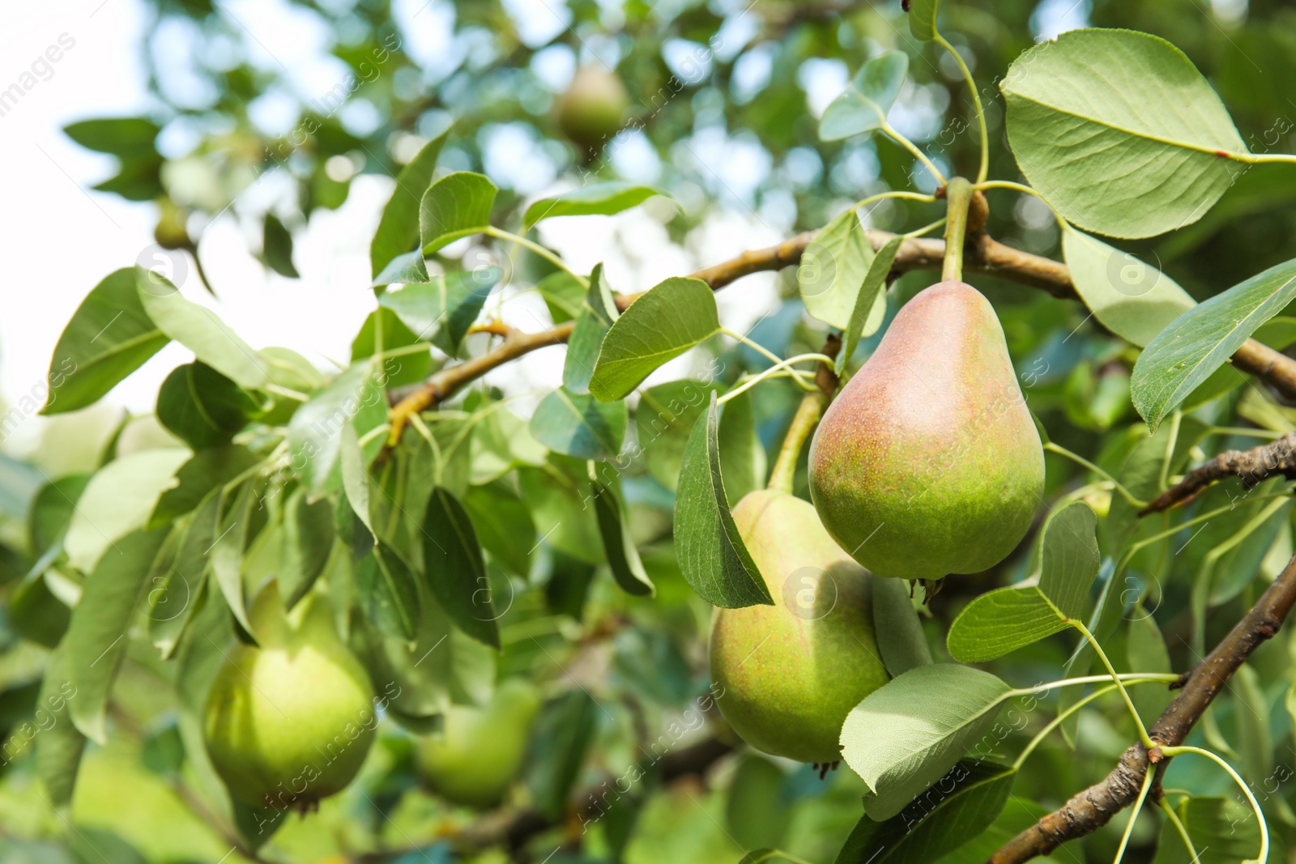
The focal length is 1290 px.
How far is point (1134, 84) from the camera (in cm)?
37.4
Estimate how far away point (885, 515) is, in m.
0.34
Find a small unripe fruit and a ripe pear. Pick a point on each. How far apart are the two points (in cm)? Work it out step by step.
Small unripe fruit: pixel (796, 635), depth ≈ 37.3 cm
Ripe pear: pixel (930, 444), depth ≈ 34.3 cm
Gap across the image ≈ 6.4 cm
Depth gap = 37.3 - 34.3 = 3.0 cm
Distance = √(gap across the image² + depth gap²) = √(6.4² + 3.0²) = 7.1 cm
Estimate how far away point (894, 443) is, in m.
0.34
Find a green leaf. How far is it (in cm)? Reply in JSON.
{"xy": [1120, 131], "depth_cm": 37.6}
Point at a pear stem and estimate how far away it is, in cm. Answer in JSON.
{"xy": [805, 420], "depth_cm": 42.4}
